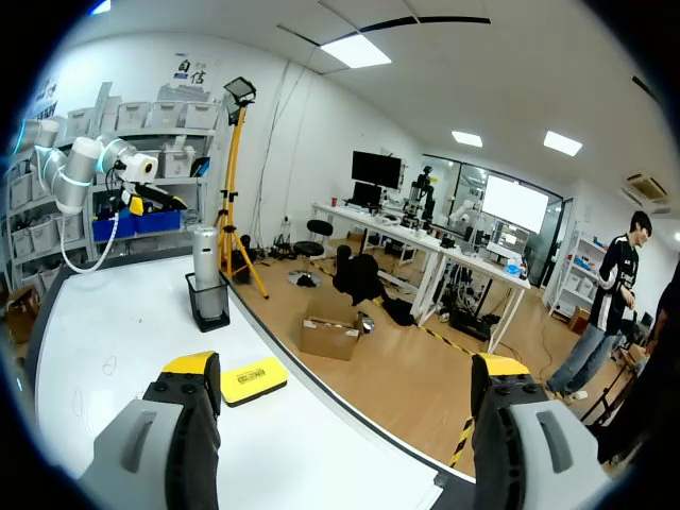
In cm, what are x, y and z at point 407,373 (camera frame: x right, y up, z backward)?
(41.8, -76.9, -134.4)

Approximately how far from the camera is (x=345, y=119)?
10.122 feet

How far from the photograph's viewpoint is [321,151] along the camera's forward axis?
9.831 ft

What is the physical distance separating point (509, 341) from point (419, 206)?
223.8 cm

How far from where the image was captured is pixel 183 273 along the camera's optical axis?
0.528 meters

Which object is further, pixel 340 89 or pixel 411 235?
pixel 340 89

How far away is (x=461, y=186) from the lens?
497.4 cm

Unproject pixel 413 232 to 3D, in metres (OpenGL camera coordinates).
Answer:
(0.642, 0.265, -2.044)

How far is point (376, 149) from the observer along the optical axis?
3.893 metres

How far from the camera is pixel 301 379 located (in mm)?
329

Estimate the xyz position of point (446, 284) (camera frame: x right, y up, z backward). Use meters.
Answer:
(1.224, -0.292, -2.518)

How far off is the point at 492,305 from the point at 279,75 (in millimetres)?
4214

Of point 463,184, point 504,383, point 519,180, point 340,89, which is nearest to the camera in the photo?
point 504,383

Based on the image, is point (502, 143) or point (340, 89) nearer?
point (340, 89)

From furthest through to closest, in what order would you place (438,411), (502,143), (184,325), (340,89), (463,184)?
(463,184)
(502,143)
(340,89)
(438,411)
(184,325)

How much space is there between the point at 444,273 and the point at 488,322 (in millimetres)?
793

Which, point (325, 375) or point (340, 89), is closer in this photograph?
point (325, 375)

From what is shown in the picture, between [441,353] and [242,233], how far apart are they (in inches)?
98.44

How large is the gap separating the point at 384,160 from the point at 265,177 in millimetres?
1439

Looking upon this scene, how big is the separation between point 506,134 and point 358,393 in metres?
4.209

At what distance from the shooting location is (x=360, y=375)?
50.31 inches

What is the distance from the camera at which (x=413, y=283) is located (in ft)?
9.493

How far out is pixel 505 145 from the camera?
304.7 centimetres
